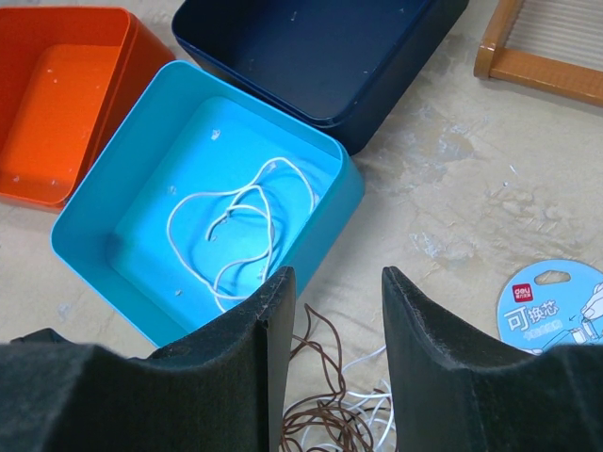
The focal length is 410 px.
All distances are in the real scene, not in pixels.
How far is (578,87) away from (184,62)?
289mm

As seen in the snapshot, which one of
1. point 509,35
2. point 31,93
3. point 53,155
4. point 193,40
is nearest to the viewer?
point 509,35

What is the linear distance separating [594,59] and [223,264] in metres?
0.323

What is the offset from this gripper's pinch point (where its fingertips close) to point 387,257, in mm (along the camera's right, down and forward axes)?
(51, 6, 151)

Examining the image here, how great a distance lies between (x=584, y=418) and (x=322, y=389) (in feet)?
0.931

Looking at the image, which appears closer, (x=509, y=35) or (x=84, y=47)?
(x=509, y=35)

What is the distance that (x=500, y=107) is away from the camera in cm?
29.6

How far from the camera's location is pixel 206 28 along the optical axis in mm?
375

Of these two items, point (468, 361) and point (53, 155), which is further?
point (53, 155)

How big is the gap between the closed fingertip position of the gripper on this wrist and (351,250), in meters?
0.163

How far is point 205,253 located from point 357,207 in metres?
0.133

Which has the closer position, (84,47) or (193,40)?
(193,40)

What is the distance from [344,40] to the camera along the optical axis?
0.356 metres

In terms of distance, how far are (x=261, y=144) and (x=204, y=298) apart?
0.137 metres

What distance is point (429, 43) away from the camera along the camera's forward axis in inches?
12.15

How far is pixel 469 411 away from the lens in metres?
0.051

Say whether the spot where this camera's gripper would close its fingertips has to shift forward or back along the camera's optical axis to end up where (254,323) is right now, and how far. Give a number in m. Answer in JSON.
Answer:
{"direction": "back", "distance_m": 0.056}

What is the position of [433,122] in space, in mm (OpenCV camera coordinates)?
(103, -80, 312)

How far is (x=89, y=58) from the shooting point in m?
0.457

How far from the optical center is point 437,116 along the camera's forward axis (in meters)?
0.312

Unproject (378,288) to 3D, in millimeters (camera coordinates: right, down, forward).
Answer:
(57, 46, 297)

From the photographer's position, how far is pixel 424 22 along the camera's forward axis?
0.926 ft

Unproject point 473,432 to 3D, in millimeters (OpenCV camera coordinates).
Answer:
(23, 28, 52)

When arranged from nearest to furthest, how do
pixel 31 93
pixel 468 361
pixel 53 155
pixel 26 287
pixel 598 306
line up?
1. pixel 468 361
2. pixel 598 306
3. pixel 26 287
4. pixel 53 155
5. pixel 31 93

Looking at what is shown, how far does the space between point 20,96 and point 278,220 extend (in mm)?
345

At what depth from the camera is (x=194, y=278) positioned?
1.146 feet

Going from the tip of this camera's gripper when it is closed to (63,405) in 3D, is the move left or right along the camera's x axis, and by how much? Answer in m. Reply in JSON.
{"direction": "left", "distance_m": 0.032}
